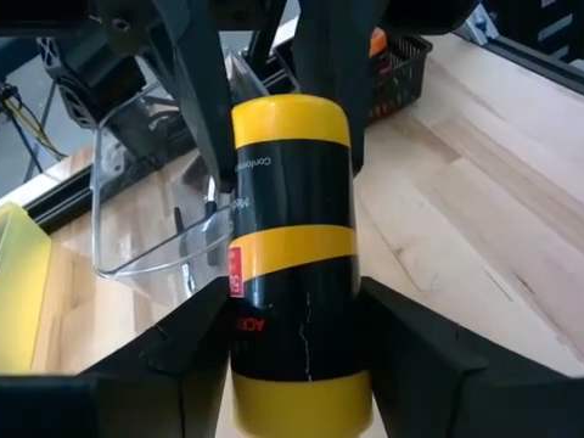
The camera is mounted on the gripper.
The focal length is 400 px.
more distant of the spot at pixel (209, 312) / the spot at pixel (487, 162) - the spot at pixel (487, 162)
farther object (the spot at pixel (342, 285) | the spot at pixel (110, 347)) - the spot at pixel (110, 347)
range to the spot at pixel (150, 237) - 404 mm
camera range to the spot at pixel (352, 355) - 84 mm
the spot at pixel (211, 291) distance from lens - 93 mm
